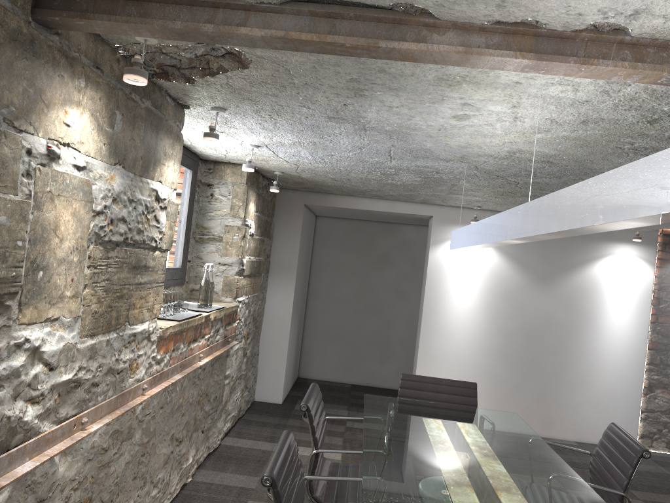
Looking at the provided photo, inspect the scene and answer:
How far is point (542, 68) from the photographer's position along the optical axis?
1.56m

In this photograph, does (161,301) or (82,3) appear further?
(161,301)

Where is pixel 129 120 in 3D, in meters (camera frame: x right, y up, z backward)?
(-0.79, 0.51, -2.24)

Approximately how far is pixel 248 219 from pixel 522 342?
2.97 metres

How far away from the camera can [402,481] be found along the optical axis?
2.13 meters

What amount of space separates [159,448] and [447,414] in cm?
156

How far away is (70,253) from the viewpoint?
75.1 inches

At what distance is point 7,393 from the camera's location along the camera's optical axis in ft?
5.32

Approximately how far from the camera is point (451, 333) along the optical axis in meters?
5.72

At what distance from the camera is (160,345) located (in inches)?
112

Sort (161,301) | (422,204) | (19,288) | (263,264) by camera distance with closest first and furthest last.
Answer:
(19,288), (161,301), (263,264), (422,204)

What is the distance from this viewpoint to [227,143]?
3707 millimetres

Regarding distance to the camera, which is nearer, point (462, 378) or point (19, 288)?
point (19, 288)

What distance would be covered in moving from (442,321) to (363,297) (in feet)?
5.20

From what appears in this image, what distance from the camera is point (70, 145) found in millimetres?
1845

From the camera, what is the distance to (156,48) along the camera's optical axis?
2.05 metres

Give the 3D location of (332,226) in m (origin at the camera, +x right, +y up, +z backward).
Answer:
(-0.03, 0.30, -7.18)

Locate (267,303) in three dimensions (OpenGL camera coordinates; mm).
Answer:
(-674, -523, -5833)

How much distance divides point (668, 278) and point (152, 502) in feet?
15.7

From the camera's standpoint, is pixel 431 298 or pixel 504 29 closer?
pixel 504 29

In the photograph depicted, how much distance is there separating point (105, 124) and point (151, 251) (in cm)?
73

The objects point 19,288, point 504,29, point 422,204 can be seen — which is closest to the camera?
point 504,29

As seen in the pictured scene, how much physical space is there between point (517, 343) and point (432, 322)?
33.5 inches
